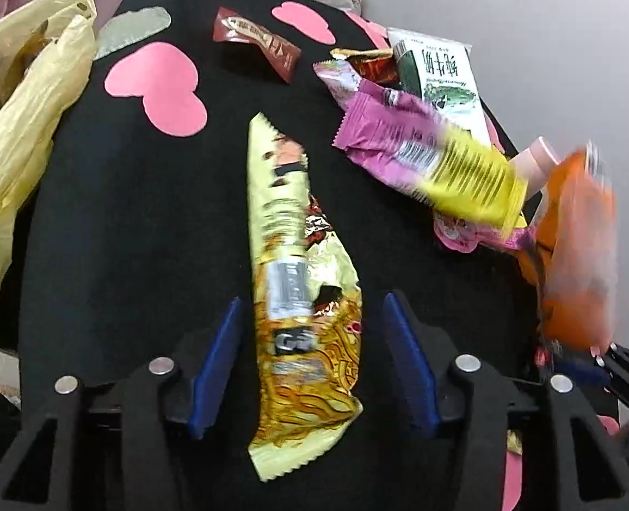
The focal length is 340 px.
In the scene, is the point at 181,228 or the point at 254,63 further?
the point at 254,63

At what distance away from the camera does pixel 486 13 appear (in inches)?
30.60

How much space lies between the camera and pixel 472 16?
32.94 inches

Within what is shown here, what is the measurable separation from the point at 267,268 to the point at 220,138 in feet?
0.31

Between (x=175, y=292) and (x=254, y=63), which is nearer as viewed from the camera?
(x=175, y=292)

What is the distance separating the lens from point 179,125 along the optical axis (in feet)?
0.53

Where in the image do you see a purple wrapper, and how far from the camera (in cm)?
(386, 135), 19.2 cm

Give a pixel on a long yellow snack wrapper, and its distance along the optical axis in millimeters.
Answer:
(298, 276), 113 millimeters

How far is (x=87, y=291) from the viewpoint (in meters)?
0.11

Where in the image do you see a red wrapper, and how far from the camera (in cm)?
(258, 42), 19.6 cm

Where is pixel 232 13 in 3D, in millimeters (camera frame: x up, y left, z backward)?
(176, 61, -193)

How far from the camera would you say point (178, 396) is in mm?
69

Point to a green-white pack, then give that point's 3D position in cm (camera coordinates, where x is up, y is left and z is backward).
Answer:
(440, 80), at (13.1, -9.8, -21.8)

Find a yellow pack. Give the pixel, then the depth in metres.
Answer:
[473, 178], 0.177 metres

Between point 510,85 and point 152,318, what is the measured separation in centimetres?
103.5

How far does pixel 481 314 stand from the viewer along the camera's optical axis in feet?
0.67

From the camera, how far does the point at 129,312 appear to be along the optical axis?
4.47 inches

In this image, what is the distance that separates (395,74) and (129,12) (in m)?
0.23

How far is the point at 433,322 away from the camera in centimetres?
18.2

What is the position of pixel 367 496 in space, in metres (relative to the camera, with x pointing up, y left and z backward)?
(-0.108, -0.023, -0.119)

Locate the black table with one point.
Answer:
(124, 211)

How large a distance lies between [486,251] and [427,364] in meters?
0.20

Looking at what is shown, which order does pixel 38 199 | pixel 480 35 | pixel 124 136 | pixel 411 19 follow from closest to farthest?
1. pixel 38 199
2. pixel 124 136
3. pixel 480 35
4. pixel 411 19
